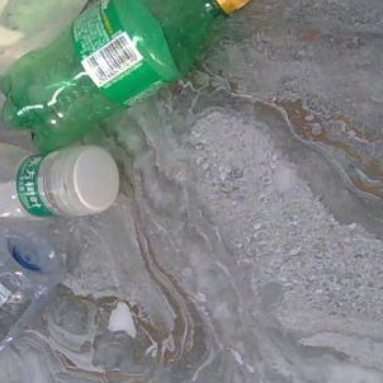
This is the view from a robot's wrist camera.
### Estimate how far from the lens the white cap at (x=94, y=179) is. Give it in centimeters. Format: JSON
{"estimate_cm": 28.1}

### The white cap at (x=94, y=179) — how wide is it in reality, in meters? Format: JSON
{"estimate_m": 0.040}

